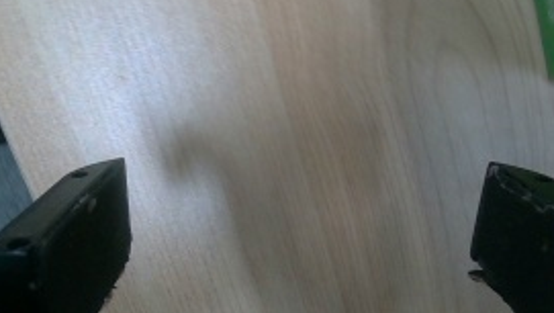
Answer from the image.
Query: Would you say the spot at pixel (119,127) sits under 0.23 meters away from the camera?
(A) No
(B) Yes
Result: B
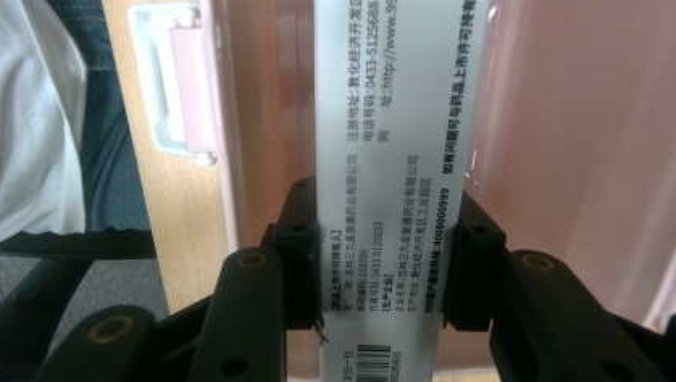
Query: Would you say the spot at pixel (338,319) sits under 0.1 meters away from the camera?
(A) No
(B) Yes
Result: B
